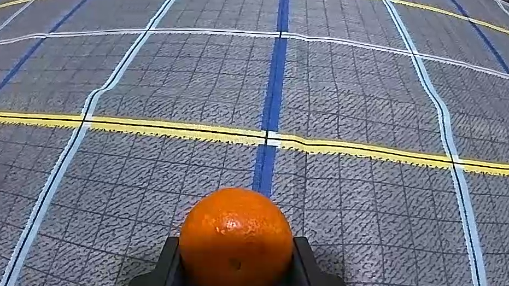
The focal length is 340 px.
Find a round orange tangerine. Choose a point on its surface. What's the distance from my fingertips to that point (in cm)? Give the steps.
Where the fingertips would meet: at (237, 253), depth ≈ 12.9 cm
Round orange tangerine: at (235, 242), depth ≈ 9.8 cm
Ahead = object depth - fingertip depth = 9.8 - 12.9 = -3.1 cm
Right of the fingertips ≈ -0.1 cm
Down from the fingertips ≈ -1.2 cm
Total distance = √(ahead² + right² + down²) = √((-3.1)² + (-0.1)² + (-1.2)²) = 3.3 cm
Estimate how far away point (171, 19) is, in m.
0.254
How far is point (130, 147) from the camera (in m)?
0.165
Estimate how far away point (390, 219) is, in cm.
13.4
